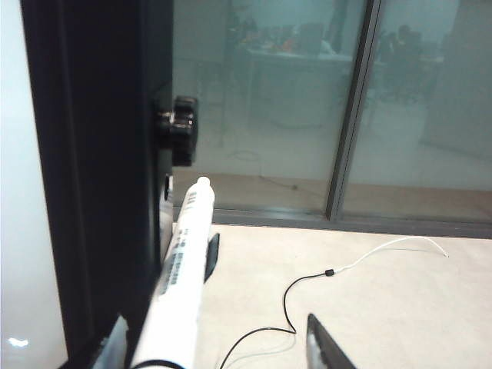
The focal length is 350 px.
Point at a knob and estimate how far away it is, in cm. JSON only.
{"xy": [177, 124], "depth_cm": 10.4}
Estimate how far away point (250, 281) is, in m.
1.425
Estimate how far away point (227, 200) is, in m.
1.743
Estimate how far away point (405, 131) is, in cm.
162.8
